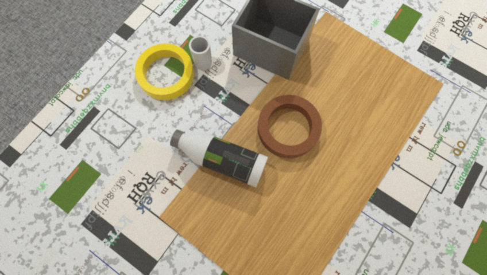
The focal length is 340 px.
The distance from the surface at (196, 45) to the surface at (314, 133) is 26.1 cm.
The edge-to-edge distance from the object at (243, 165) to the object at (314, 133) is 1.7 cm.
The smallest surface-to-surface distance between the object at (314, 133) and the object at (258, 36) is 4.0 cm.
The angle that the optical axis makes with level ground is 73 deg.
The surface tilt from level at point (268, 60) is 90 deg.
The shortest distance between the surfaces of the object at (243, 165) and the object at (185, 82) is 7.1 cm.
